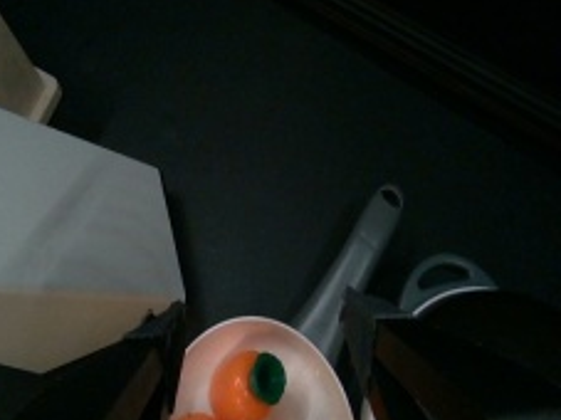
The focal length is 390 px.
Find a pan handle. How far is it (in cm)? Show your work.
Pixel: (460, 275)
Endpoints: (405, 291), (477, 267)
Size in the image = √((477 - 405)² + (291 - 267)²) = 76 px
Actual size ≈ 4.0 cm
Distance = focal length × actual size / size in the image = 390 × 4.0 / 76 = 20.5 cm
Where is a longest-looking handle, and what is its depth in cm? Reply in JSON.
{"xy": [359, 255], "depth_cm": 22.9}
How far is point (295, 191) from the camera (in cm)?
27.7
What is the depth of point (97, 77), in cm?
32.0
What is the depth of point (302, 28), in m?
0.32
